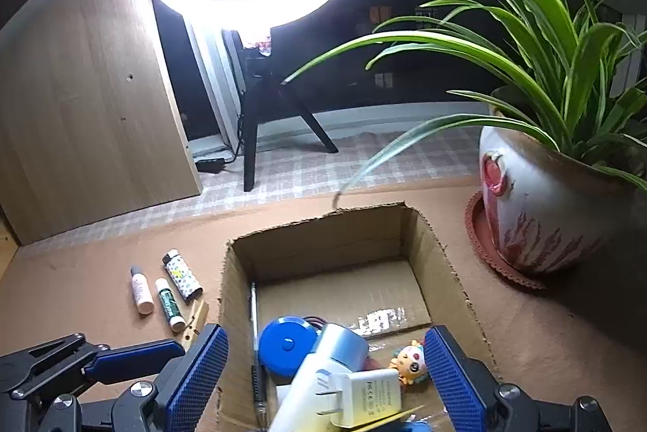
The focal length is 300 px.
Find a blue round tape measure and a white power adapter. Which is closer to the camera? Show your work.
Blue round tape measure: at (286, 346), depth ≈ 22.3 cm
White power adapter: at (367, 403), depth ≈ 16.7 cm
Comparison: 16.7 < 22.3
Answer: white power adapter
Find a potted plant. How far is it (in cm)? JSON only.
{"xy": [544, 211], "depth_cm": 17.2}
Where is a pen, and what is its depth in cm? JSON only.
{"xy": [255, 334], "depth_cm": 24.9}
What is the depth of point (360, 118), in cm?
47.9
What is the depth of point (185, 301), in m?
0.293
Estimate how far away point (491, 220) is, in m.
0.248
